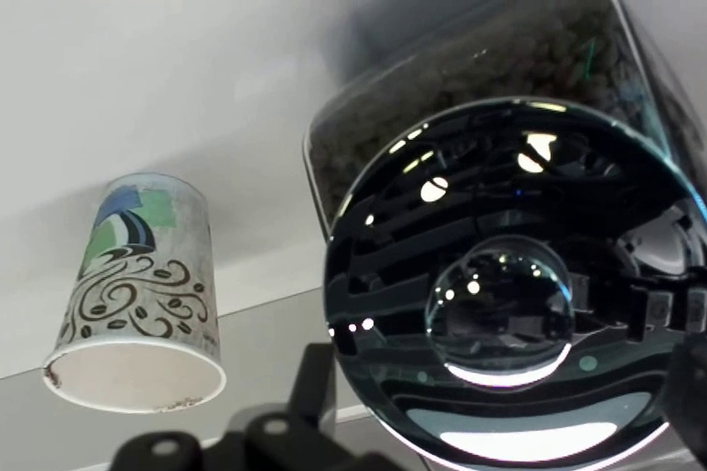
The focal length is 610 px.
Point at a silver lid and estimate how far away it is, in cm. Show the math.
Pixel: (525, 288)
Opposite edges: (467, 105), (580, 467)
Size in pixels = sqrt((580 - 467)**2 + (467 - 105)**2) = 379 px
Real size ~ 11.9 cm
Depth = focal length * real size / size in pixels = 610 * 11.9 / 379 = 19.2 cm
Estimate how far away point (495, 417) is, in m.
0.199
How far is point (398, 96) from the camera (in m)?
0.234
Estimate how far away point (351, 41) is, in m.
0.284
